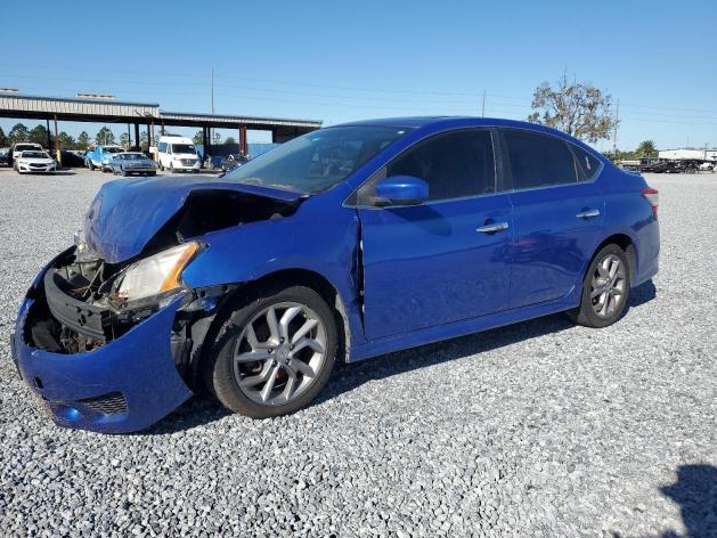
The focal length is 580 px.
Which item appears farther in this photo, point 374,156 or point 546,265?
point 546,265

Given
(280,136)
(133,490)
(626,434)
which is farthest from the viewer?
(280,136)

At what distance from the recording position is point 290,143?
175 inches

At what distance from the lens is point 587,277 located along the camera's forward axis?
4.52 metres

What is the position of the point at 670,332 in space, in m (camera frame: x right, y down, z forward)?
(2.57, 0.52, 4.76)

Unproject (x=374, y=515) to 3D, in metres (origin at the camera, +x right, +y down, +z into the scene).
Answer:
(0.06, 1.00, 2.34)

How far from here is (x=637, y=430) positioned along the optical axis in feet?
10.1

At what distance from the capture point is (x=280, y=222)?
3011 mm

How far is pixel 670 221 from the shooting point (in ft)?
41.9

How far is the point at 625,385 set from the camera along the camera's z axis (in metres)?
3.67

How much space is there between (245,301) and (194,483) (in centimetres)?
88

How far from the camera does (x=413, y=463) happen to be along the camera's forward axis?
2720 millimetres

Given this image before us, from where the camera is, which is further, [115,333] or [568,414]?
[568,414]

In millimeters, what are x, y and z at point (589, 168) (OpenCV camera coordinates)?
(1852, -808, 4624)

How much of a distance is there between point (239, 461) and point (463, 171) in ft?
7.36

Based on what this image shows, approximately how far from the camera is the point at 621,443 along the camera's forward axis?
294cm

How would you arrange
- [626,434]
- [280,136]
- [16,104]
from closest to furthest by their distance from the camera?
[626,434]
[16,104]
[280,136]

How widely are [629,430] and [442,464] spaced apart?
1.12 meters

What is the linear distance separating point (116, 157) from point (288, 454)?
1314 inches

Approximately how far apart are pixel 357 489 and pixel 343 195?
1.56 m

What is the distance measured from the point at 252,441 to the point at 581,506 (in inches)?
60.8

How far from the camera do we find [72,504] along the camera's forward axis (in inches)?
92.9

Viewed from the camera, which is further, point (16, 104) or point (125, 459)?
point (16, 104)
